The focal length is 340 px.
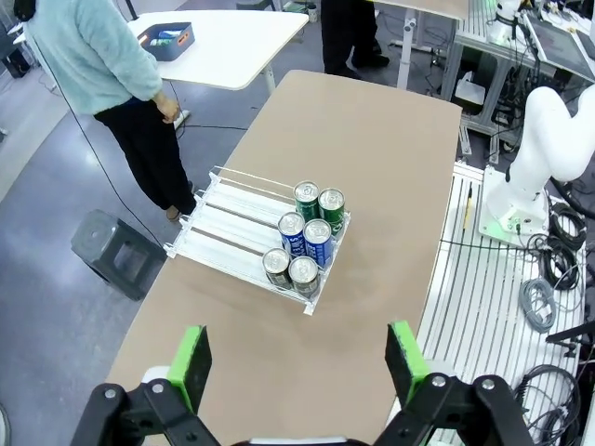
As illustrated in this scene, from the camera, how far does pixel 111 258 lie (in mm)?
1420

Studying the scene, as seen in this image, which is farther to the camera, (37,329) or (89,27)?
(37,329)

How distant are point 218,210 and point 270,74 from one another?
32.51 inches

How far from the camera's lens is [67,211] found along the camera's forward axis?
80.32 inches

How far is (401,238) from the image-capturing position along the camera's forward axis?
2.451 feet

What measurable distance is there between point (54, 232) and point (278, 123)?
200.7 cm

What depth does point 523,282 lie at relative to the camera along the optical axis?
2.579 ft

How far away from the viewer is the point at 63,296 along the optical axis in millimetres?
1704

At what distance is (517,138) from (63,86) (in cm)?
242.3

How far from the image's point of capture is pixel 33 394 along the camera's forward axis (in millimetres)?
1375

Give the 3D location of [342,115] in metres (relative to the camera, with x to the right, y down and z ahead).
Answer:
(0.128, -0.324, 0.948)

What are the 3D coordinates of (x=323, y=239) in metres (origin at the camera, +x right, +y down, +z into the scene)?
(0.044, 0.025, 0.608)

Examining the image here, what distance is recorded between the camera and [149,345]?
67.5 centimetres

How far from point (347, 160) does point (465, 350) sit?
58.2 cm

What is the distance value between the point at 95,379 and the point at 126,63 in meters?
1.578

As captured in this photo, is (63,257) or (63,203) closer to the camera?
(63,257)

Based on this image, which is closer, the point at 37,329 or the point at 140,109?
the point at 140,109

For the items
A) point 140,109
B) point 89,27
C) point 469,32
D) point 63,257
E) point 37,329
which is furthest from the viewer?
point 63,257

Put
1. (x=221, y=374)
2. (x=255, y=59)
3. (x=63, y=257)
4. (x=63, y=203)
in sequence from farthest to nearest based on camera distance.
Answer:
(x=63, y=203) > (x=63, y=257) > (x=255, y=59) > (x=221, y=374)

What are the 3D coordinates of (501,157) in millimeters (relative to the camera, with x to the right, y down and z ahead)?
(1358, -455, 1931)

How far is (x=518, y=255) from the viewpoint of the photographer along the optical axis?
2.724 feet

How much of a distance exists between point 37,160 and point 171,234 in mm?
1901

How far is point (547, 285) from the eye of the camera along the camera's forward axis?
29.52 inches
